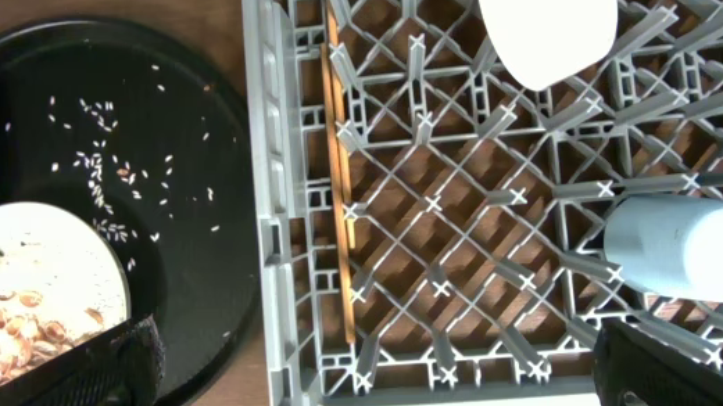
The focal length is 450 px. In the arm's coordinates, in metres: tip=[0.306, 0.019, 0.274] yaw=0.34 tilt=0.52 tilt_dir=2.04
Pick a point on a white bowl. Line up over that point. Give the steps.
White bowl: at (36, 222)
Going straight down, the gripper lands at: (395, 248)
Offset right in the picture ≈ -0.313 m
Offset up in the picture ≈ 0.016 m
Picture right, in the arm's axes = (cos(yaw), sin(yaw)) = (cos(0.34), sin(0.34)) = (0.943, 0.333)
Picture up, in the arm's axes = (-sin(yaw), cos(yaw)) = (-0.333, 0.943)
Move = offset right × picture right + offset up × picture up = -0.313 × (0.943, 0.333) + 0.016 × (-0.333, 0.943) = (-0.300, -0.089) m
New position = tip + move = (0.306, 0.019) + (-0.300, -0.089) = (0.006, -0.070) m
Length of the move = √((-0.300)² + (-0.089)²) = 0.313 m
Lined up before moving (within 0.02 m)? 0.313 ≥ 0.02, so no
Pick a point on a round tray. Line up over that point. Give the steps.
Round tray: at (71, 63)
Going straight down, the gripper lands at: (395, 248)
Offset right in the picture ≈ -0.295 m
Offset up in the picture ≈ 0.162 m
Picture right, in the arm's axes = (cos(yaw), sin(yaw)) = (cos(0.34), sin(0.34)) = (0.943, 0.333)
Picture up, in the arm's axes = (-sin(yaw), cos(yaw)) = (-0.333, 0.943)
Move = offset right × picture right + offset up × picture up = -0.295 × (0.943, 0.333) + 0.162 × (-0.333, 0.943) = (-0.332, 0.055) m
New position = tip + move = (0.306, 0.019) + (-0.332, 0.055) = (-0.026, 0.074) m
Length of the move = √((-0.332)² + 0.055²) = 0.337 m
Lined up before moving (within 0.02 m)? 0.337 ≥ 0.02, so no
